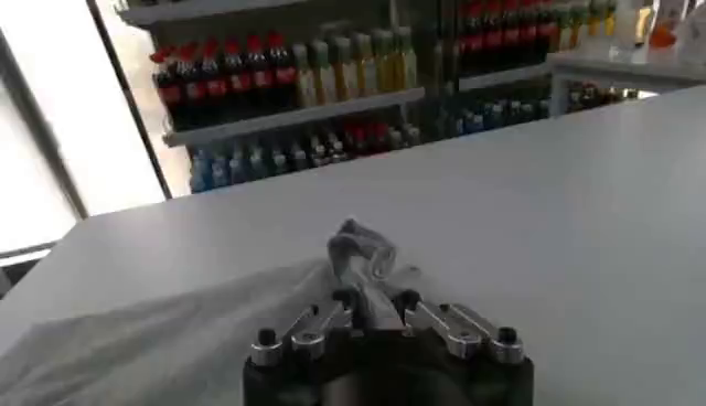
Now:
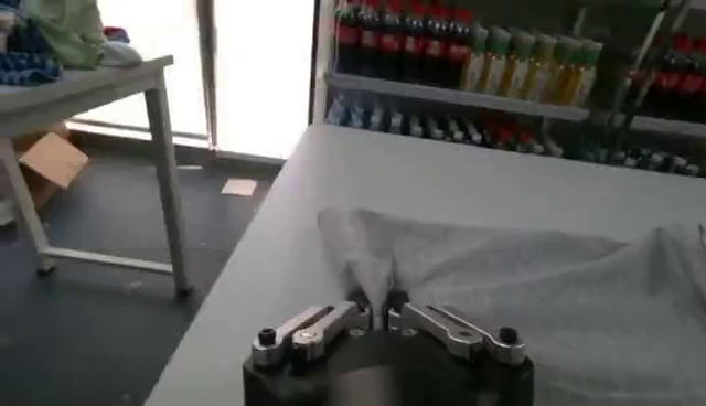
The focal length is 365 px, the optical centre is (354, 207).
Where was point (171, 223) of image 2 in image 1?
hidden
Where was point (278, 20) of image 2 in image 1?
[114, 95]
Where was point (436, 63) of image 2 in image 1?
[268, 92]
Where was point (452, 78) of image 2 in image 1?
[290, 101]
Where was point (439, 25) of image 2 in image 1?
[258, 56]
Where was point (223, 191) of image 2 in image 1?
hidden
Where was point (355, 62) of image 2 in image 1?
[190, 117]
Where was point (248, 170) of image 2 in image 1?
hidden
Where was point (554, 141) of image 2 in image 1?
[409, 123]
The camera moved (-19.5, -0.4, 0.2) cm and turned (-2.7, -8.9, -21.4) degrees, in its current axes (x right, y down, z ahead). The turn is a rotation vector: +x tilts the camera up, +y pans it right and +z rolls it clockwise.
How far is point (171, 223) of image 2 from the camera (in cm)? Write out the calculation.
In image 1: hidden, so can't triangulate
Depth ≈ 107.1 cm
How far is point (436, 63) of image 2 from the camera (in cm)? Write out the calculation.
In image 1: (268, 92)
Lens distortion: small
Without the rotation = (268, 92) rotated by (2.7, 8.9, 21.4) degrees = (375, 62)
Disparity in x = 375 − 436 = -61 px
Pixels from centre = 375 − 354 = 21 px
Depth = (focal length × move right − pixels from centre × move ahead) / disparity = (365 × (-19.5) − 21 × 0.2) / (-61) = (-7117.5 − 4.2) / (-61) = -7121.7 / (-61) = 116.7 cm
